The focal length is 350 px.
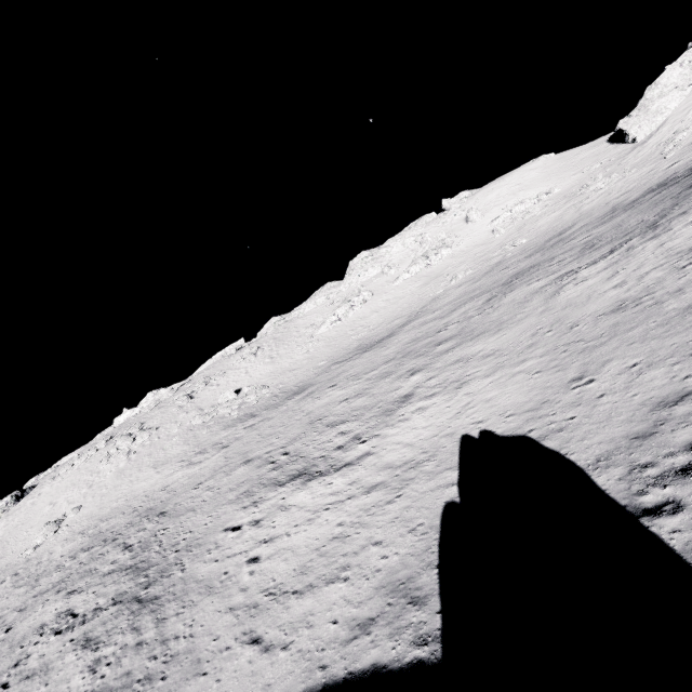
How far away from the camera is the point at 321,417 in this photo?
25.7 metres

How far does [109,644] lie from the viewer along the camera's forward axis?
1360cm

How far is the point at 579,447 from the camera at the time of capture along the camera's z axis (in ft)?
34.3

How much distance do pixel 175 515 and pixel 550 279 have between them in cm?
2987

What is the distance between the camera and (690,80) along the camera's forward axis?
48062 mm

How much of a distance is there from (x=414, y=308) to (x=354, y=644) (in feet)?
135

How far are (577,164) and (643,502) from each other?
66434mm

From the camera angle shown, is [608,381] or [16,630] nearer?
[608,381]

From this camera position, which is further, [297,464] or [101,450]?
[101,450]

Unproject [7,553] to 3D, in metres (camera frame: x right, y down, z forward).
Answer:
(-33.89, 20.70, 34.59)

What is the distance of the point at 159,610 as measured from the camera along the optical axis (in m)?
14.2

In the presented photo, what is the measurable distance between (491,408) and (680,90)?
2537 inches

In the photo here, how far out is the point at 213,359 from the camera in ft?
230

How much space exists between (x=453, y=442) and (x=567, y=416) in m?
4.47

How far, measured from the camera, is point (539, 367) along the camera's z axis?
15773 millimetres

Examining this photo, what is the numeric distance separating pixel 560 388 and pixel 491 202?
6128 cm

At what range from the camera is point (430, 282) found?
175ft

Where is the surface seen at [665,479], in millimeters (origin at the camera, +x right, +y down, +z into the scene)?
(7387, 3088, 8000)

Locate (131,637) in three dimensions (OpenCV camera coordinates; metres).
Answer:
(-8.34, 11.32, 13.45)

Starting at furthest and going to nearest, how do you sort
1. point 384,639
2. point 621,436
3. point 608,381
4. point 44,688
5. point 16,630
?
point 16,630 → point 44,688 → point 608,381 → point 621,436 → point 384,639

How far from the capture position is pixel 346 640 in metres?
9.08

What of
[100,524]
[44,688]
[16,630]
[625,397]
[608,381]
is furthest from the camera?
[100,524]
